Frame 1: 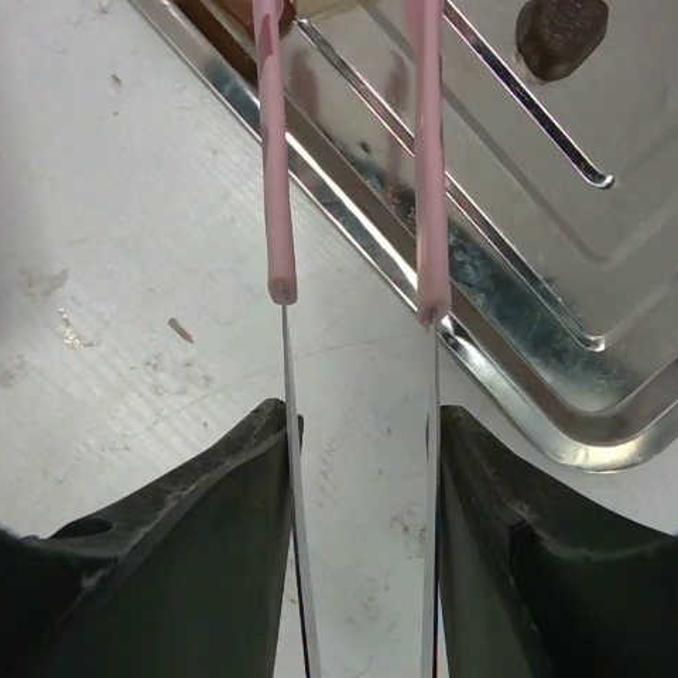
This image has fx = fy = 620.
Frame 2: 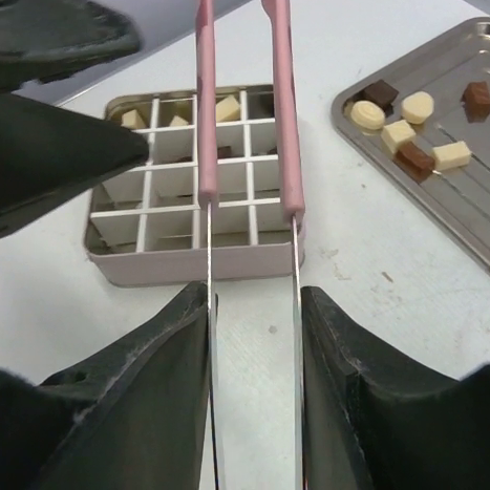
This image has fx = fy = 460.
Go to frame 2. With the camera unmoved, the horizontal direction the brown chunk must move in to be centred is left.
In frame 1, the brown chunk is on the right.
